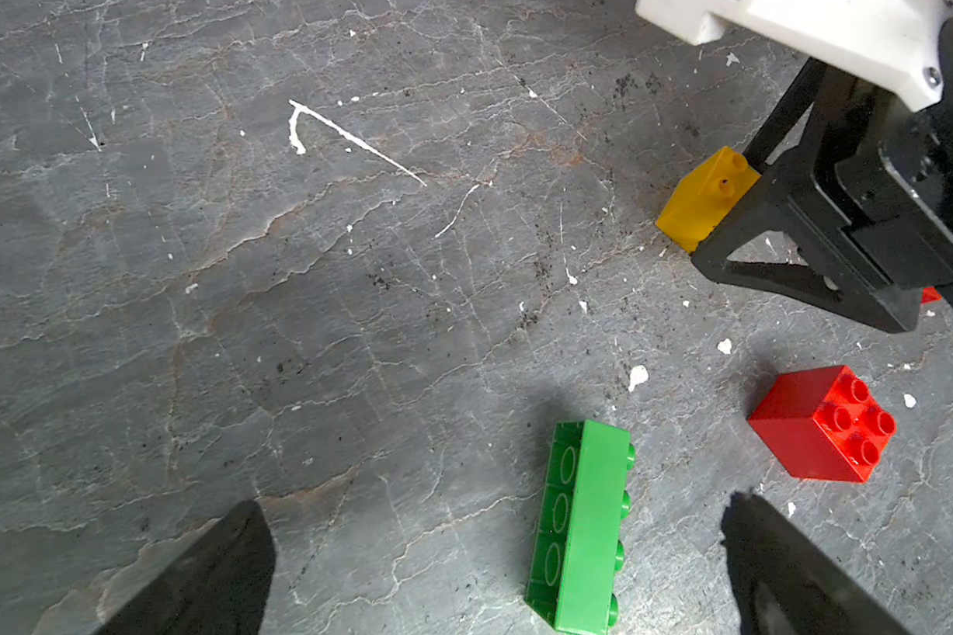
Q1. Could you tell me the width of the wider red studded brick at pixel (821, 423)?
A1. About 47 millimetres.

